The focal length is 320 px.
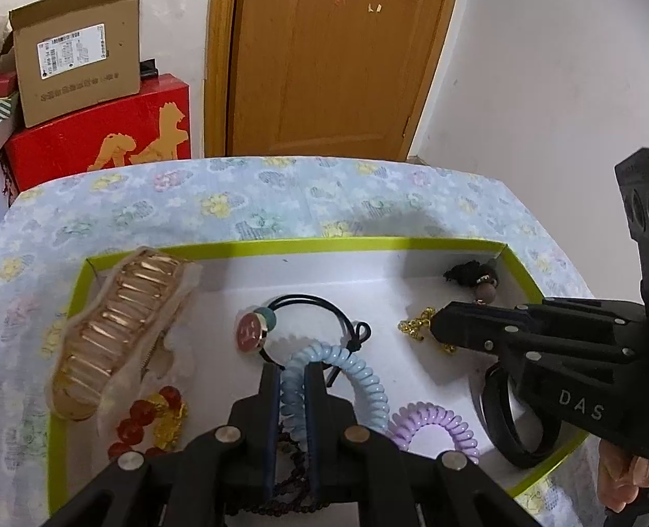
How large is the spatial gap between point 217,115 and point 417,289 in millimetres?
788

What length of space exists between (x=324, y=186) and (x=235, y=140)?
680 mm

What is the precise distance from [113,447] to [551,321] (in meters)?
0.213

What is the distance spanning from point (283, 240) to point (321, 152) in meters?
0.989

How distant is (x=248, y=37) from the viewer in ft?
2.081

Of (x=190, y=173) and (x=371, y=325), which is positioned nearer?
(x=371, y=325)

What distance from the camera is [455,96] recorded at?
115.1cm

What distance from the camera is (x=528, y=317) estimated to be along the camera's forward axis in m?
0.141

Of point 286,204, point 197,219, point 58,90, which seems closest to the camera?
point 197,219

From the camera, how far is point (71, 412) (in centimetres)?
8.0

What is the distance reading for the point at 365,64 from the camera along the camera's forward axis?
90.3 cm

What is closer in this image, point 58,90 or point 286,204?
point 286,204

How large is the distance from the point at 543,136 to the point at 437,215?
1.022 metres

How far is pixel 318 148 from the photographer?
1052mm

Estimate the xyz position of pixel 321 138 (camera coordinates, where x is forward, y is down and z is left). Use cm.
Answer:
(103.1, -42.8, 0.2)

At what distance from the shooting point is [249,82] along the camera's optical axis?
0.733m

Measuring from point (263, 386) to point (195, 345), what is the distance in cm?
6.2

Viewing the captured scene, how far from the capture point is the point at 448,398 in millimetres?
154

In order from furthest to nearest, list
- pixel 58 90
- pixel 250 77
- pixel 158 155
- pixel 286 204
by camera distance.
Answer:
1. pixel 250 77
2. pixel 158 155
3. pixel 58 90
4. pixel 286 204

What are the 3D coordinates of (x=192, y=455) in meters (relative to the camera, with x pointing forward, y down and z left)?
(0.063, 0.047, 0.032)

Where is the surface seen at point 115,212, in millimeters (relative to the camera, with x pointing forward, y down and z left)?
(203, -43, 159)

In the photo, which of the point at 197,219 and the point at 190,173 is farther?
the point at 190,173

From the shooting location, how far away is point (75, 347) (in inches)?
3.29
